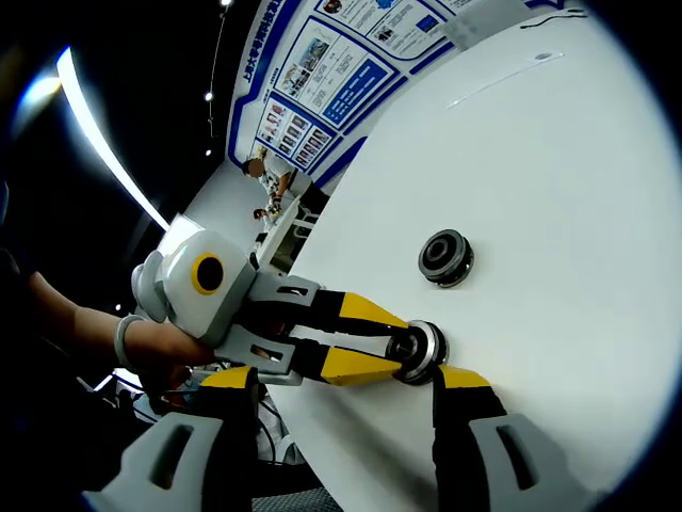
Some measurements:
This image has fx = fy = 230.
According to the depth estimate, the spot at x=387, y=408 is 13.6 centimetres from the camera.
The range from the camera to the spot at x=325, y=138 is 258.5 centimetres.
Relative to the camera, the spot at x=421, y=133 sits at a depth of 36.1 centimetres.
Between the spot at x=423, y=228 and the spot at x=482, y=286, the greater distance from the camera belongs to the spot at x=423, y=228.
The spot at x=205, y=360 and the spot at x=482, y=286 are 21.7 centimetres apart.
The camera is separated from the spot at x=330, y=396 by 19.1 centimetres.
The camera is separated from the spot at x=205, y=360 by 14.9 centimetres.
